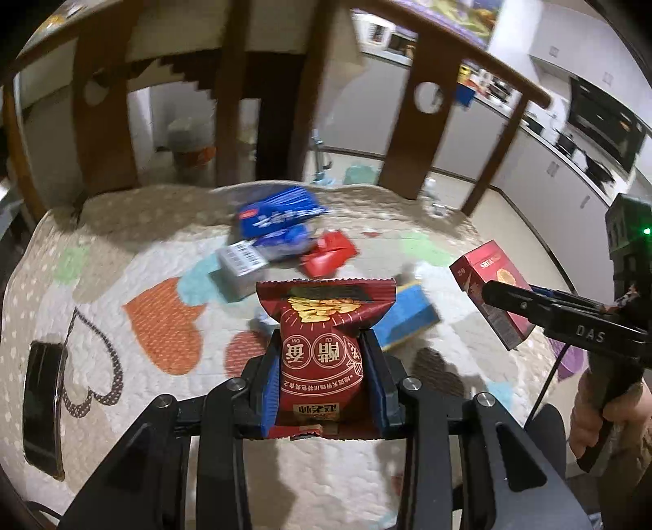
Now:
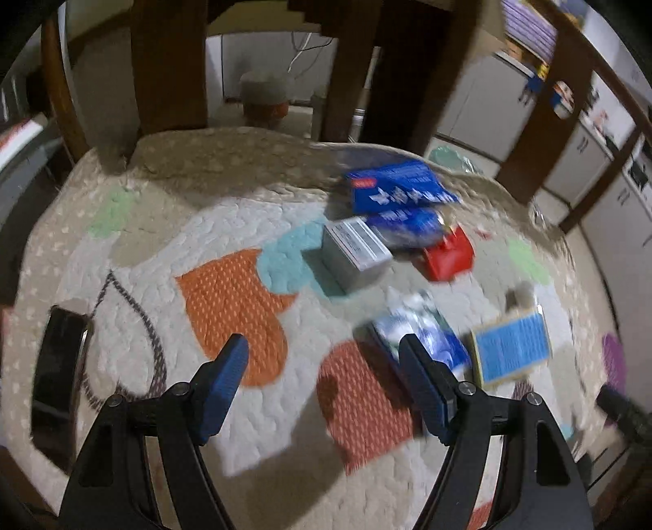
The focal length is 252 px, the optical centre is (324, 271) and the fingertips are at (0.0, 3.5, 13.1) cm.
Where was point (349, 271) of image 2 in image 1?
[235, 281]
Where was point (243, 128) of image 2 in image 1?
[160, 185]
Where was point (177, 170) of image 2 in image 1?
[116, 225]
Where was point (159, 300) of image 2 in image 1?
[112, 324]
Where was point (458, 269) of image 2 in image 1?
[336, 265]
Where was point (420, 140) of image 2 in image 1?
[296, 168]
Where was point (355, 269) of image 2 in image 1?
[237, 279]
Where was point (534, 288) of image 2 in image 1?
[417, 268]
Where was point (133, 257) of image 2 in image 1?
[91, 295]
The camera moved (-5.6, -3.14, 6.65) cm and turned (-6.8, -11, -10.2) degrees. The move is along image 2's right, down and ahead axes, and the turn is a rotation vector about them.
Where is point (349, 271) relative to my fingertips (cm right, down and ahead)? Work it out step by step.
Same point in image 1: (235, 281)
Lens distortion: small
Without the rotation = (235, 281) rotated by (6.8, 11, 10.2) degrees = (288, 240)
Disparity in x = 288 - 349 = -61 px
Pixels from centre = 288 - 324 = -36 px
Depth = (focal length * move right - pixels from centre * move ahead) / disparity = (252 * (-5.6) - (-36) * 6.65) / (-61) = (-1411.2 - (-239.4)) / (-61) = -1171.8 / (-61) = 19.2 cm
Right of the camera = (x - centre x) * depth / focal length = (349 - 324) * 19.2 / 252 = 1.9 cm
Down from the camera = (y - centre y) * depth / focal length = (271 - 271) * 19.2 / 252 = 0.0 cm
Offset = (right, down, depth) - fingertips = (1.9, 0.0, 19.2) - (0.0, 3.5, 13.1) = (1.9, -3.5, 6.1) cm
Would the fingertips close on that exact spot? no
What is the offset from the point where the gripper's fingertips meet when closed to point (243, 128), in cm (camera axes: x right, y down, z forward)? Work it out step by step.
Same point in image 1: (160, 185)
Lens distortion: too large to triangulate
Estimated depth ≈ 21.6 cm
Right of the camera ≈ -8.2 cm
Down from the camera ≈ -14.6 cm
Offset = (right, down, depth) - fingertips = (-8.2, -14.6, 21.6) - (0.0, 3.5, 13.1) = (-8.2, -18.1, 8.5) cm
Would the fingertips close on that exact spot? no
